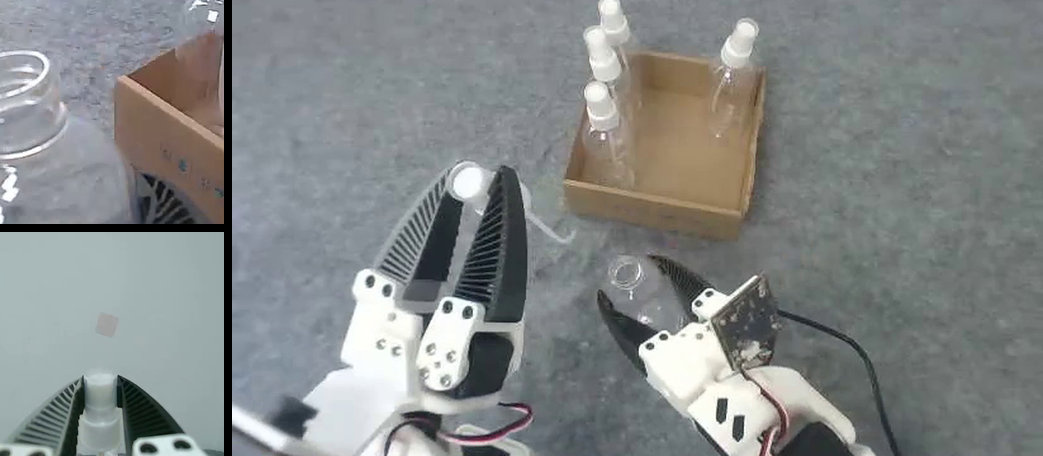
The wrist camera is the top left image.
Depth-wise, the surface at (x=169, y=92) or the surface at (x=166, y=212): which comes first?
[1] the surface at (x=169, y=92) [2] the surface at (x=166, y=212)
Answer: [2] the surface at (x=166, y=212)
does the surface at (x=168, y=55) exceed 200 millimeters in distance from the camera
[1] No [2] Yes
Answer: [2] Yes
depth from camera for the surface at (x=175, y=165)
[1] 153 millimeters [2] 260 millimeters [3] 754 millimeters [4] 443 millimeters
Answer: [2] 260 millimeters
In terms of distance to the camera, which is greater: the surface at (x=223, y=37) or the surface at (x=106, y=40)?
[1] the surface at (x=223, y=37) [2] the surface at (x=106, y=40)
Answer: [2] the surface at (x=106, y=40)
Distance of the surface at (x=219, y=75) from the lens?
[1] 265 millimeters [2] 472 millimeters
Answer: [1] 265 millimeters
